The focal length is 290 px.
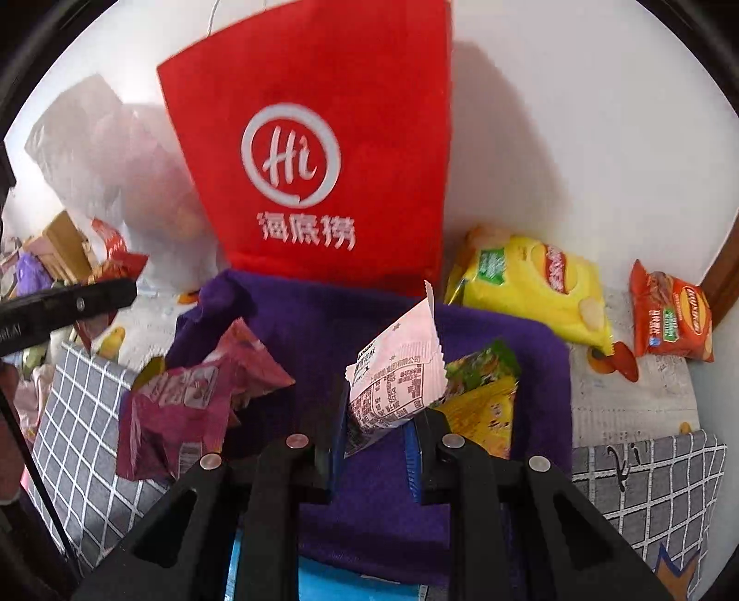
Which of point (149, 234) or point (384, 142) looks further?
point (149, 234)

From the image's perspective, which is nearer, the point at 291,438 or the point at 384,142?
the point at 291,438

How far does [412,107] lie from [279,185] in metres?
0.117

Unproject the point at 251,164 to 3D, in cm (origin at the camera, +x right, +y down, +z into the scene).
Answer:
(-9.7, -11.7, 18.5)

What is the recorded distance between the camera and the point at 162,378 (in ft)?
0.457

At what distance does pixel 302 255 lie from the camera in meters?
0.247

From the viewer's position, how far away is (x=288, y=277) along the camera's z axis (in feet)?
0.887

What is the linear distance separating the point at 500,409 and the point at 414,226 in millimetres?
133

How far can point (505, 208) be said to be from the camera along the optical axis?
0.273 m

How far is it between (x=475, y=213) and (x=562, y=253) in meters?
0.108

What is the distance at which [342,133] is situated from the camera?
0.152 meters

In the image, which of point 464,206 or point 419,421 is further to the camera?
point 464,206

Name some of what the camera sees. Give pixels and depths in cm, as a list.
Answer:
- green-yellow packet [484, 392]: 16.1 cm
- yellow chip bag [530, 286]: 23.4 cm
- magenta packet [185, 401]: 13.2 cm
- pale pink printed packet [396, 374]: 8.8 cm
- red paper bag [324, 138]: 15.8 cm

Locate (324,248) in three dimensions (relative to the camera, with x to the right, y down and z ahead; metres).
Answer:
(-0.043, -0.055, 0.233)

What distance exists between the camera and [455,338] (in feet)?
0.763

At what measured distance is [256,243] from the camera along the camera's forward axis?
253 millimetres

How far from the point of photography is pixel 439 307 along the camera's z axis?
0.769 ft

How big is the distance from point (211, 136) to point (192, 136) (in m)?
0.023
